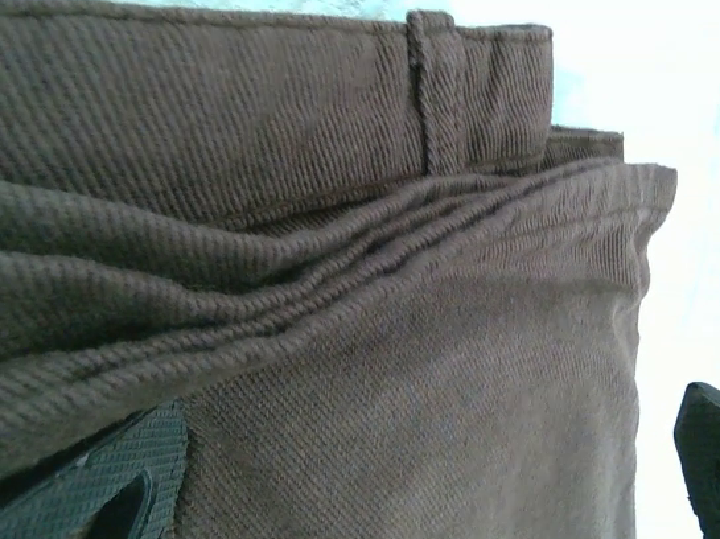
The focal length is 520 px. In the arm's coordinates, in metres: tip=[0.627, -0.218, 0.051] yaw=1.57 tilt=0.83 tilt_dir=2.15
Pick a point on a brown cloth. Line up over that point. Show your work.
Brown cloth: pixel (398, 377)
Spot straight below the gripper: (349, 380)
Error right in the image: about 0.014 m
Error up in the image: about -0.002 m
Image right, in the arm's axes = (cos(yaw), sin(yaw)) = (cos(1.57), sin(1.57)) = (0.001, 1.000)
Image up, in the arm's axes = (-sin(yaw), cos(yaw)) = (-1.000, 0.001)
Move = error right * image right + error up * image up = 0.014 * (0.001, 1.000) + (-0.002) * (-1.000, 0.001) = (0.002, 0.014) m
Target = tip + move = (0.627, -0.218) + (0.002, 0.014) = (0.629, -0.204) m
Distance to move = sqrt(0.002^2 + 0.014^2) = 0.014 m
Lined up already (within 0.02 m)? 0.014 < 0.02, so yes
